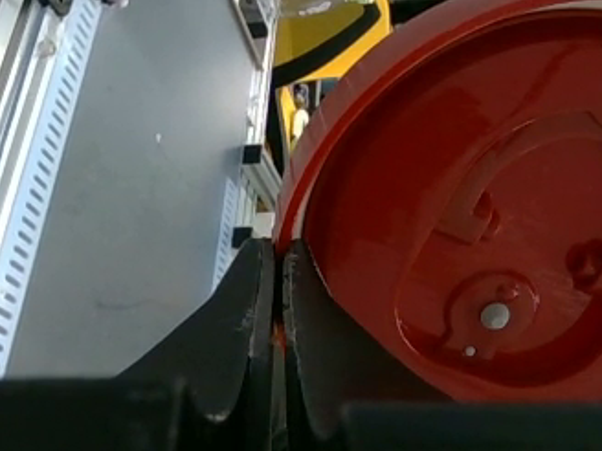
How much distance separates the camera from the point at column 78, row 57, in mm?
567
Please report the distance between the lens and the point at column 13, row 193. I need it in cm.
48.4
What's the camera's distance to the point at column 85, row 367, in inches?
22.5
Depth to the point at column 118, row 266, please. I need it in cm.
62.8
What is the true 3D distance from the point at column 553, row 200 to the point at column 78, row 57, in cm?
49.6
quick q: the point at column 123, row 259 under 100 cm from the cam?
Yes.
